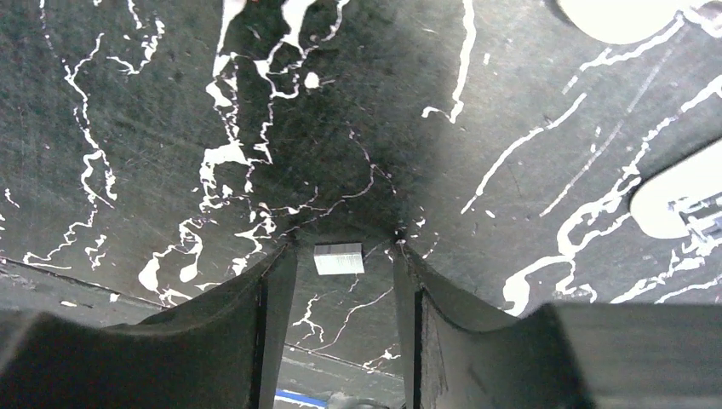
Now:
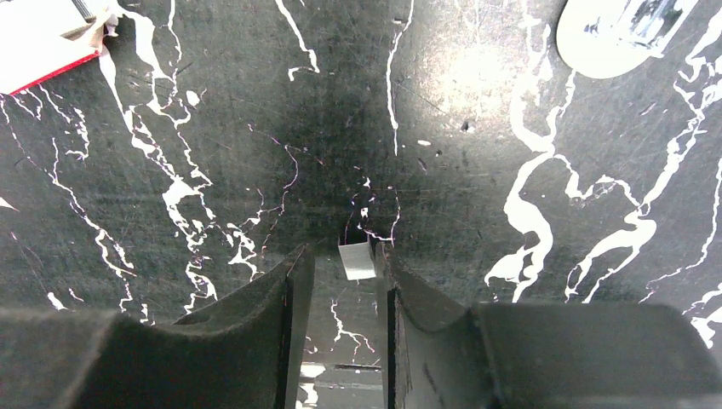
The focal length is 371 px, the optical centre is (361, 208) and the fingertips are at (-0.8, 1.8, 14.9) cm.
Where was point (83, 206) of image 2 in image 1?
[92, 119]
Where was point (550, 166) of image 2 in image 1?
[561, 266]
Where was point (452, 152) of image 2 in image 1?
[503, 229]
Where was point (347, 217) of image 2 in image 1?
[382, 241]
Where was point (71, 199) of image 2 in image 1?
[78, 105]
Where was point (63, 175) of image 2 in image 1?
[86, 77]
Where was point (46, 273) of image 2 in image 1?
out of view
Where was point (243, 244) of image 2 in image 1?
[263, 224]
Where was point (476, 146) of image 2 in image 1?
[524, 232]
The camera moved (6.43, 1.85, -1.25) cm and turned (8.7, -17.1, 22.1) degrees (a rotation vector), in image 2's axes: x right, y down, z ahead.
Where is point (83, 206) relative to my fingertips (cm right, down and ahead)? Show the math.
Match in image 1: (92, 119)
Lens distortion: small
Corrected for the turn = (92, 119) rotated by (-8.7, 17.1, -22.1) degrees = (232, 256)
Disparity in x = 232 - 83 = 149 px
Pixels from centre = 232 - 361 = -129 px
Depth = (focal length * move right - pixels from centre * move ahead) / disparity = (371 * 6.43 - (-129) * (-1.25)) / 149 = (2385.53 - 161.25) / 149 = 2224.28 / 149 = 14.9 cm
Right of the camera ≈ -11.3 cm
Down from the camera ≈ -0.1 cm
From the fingertips = (right, down, depth) - fingertips = (-11.3, -0.1, 14.9) - (-0.8, 1.8, 14.9) = (-10.5, -1.9, 0.0) cm
Between the fingers? no
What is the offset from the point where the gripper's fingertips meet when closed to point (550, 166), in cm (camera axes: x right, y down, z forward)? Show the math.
Match in image 1: (561, 266)
Lens distortion: small
Corrected for the turn = (561, 266) rotated by (-8.7, 17.1, -22.1) degrees = (765, 218)
Disparity in x = 765 - 550 = 215 px
Pixels from centre = 765 - 361 = 404 px
Depth = (focal length * move right - pixels from centre * move ahead) / disparity = (371 * 6.43 - 404 * (-1.25)) / 215 = (2385.53 - (-505)) / 215 = 2890.53 / 215 = 13.4 cm
Right of the camera = (x - centre x) * depth / focal length = (550 - 361) * 13.4 / 371 = 6.8 cm
Down from the camera = (y - centre y) * depth / focal length = (166 - 208) * 13.4 / 371 = -1.5 cm
From the fingertips = (right, down, depth) - fingertips = (6.8, -1.5, 13.4) - (-0.8, 1.8, 14.9) = (7.6, -3.3, -1.5) cm
Between the fingers? no
